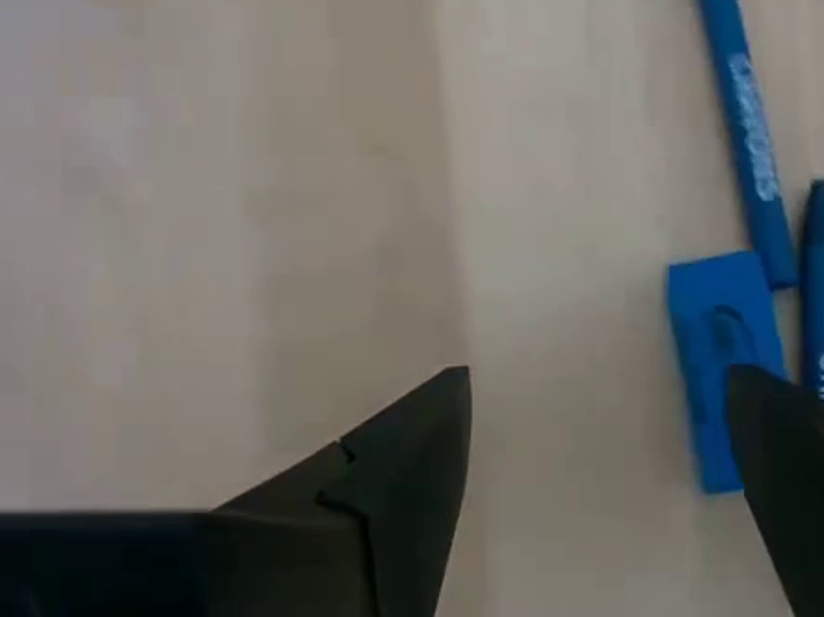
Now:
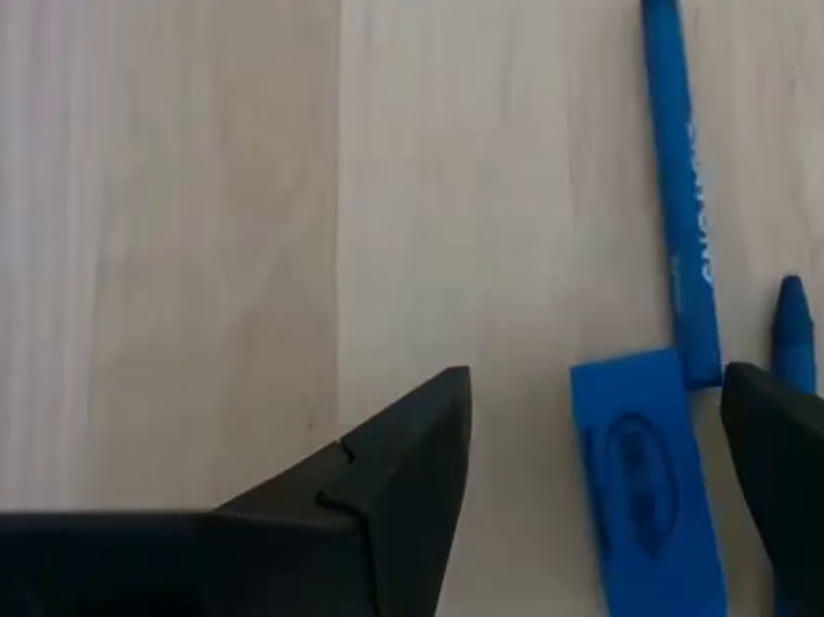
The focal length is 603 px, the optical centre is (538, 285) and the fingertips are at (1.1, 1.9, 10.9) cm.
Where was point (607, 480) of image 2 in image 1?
[699, 359]
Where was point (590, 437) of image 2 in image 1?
[683, 325]
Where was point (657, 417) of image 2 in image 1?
[743, 309]
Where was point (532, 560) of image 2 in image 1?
[635, 435]
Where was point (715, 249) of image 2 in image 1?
[780, 162]
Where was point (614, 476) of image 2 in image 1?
[706, 355]
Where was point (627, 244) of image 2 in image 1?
[702, 162]
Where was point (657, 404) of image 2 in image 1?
[742, 298]
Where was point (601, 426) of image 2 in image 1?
[693, 314]
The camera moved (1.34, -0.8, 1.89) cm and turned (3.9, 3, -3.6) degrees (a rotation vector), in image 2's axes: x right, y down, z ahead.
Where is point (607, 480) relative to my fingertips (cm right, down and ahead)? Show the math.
Same point in image 1: (699, 359)
Lens distortion: small
Without the rotation = (699, 359) rotated by (-3.9, -3, 3.6) degrees = (661, 409)
Shift in y = 409 - 480 = -71 px
Pixels from centre = 409 - 285 = 124 px
Depth = (focal length · move down - pixels from centre · move ahead) / shift = (603 · (-0.8) - 124 · 1.89) / (-71) = (-482.4 - 234.36) / (-71) = -716.76 / (-71) = 10.1 cm
Right of the camera = (x - centre x) · depth / focal length = (607 - 538) · 10.1 / 603 = 1.2 cm
Down from the camera = (y - centre y) · depth / focal length = (480 - 285) · 10.1 / 603 = 3.3 cm
Offset = (right, down, depth) - fingertips = (1.2, 3.3, 10.1) - (1.1, 1.9, 10.9) = (0.1, 1.4, -0.8) cm
Between the fingers? maybe
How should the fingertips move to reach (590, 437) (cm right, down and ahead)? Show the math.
Same point in image 1: (683, 325)
Lens distortion: small
Without the rotation = (683, 325) rotated by (-3.9, -3, 3.6) degrees = (647, 374)
Shift in y = 374 - 437 = -63 px
Pixels from centre = 374 - 285 = 89 px
Depth = (focal length · move down - pixels from centre · move ahead) / shift = (603 · (-0.8) - 89 · 1.89) / (-63) = (-482.4 - 168.21) / (-63) = -650.61 / (-63) = 10.3 cm
Right of the camera = (x - centre x) · depth / focal length = (590 - 538) · 10.3 / 603 = 0.9 cm
Down from the camera = (y - centre y) · depth / focal length = (437 - 285) · 10.3 / 603 = 2.6 cm
Offset = (right, down, depth) - fingertips = (0.9, 2.6, 10.3) - (1.1, 1.9, 10.9) = (-0.2, 0.7, -0.6) cm
Between the fingers? yes
